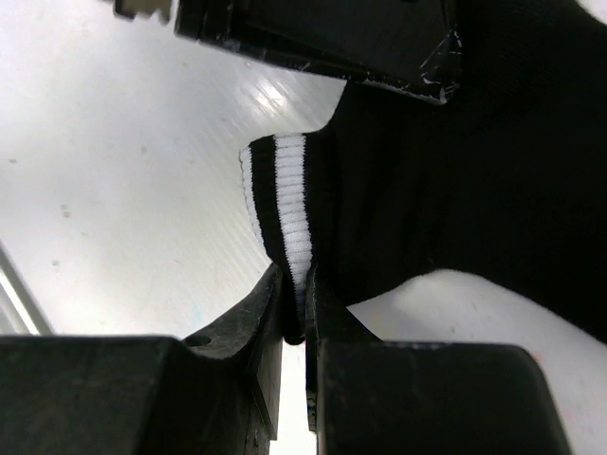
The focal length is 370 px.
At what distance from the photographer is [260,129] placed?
0.540 feet

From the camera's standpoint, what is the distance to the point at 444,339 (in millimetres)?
144

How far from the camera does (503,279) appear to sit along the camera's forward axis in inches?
5.10

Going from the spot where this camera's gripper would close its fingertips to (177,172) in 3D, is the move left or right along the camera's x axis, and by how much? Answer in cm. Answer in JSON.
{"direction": "left", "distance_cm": 6.3}

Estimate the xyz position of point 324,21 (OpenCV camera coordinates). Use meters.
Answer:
(0.003, -0.049, 0.088)

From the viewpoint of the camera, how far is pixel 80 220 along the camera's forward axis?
0.231 metres

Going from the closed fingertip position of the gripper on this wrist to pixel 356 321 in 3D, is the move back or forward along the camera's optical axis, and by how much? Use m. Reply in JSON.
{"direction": "back", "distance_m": 0.062}

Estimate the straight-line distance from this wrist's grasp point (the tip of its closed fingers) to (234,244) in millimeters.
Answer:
46

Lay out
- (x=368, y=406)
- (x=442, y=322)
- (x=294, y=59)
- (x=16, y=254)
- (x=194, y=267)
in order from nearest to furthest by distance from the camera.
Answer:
(x=368, y=406)
(x=294, y=59)
(x=442, y=322)
(x=194, y=267)
(x=16, y=254)

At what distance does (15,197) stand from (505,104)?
1.003ft

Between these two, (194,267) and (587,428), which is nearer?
(587,428)

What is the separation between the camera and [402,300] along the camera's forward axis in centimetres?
14.8

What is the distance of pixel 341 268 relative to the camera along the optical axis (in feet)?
0.495

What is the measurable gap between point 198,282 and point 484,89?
6.15 inches

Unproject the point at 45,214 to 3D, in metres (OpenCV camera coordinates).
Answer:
(-0.177, -0.007, 0.247)

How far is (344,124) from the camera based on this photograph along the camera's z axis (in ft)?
0.473

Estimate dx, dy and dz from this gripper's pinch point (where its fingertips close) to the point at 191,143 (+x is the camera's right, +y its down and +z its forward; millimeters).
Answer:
(-54, -59, 34)

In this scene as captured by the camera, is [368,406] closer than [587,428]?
Yes

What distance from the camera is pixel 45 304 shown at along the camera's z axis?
0.870 feet

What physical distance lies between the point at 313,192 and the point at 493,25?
80mm

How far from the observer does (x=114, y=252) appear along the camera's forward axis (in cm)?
22.2

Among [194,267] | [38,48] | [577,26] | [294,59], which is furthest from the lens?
[38,48]

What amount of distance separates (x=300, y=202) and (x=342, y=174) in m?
0.021

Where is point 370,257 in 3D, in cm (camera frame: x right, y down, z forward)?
(2.4, 1.3, 14.9)

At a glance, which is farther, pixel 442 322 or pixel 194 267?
pixel 194 267

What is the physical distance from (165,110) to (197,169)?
0.115 ft

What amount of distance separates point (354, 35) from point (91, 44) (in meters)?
0.178
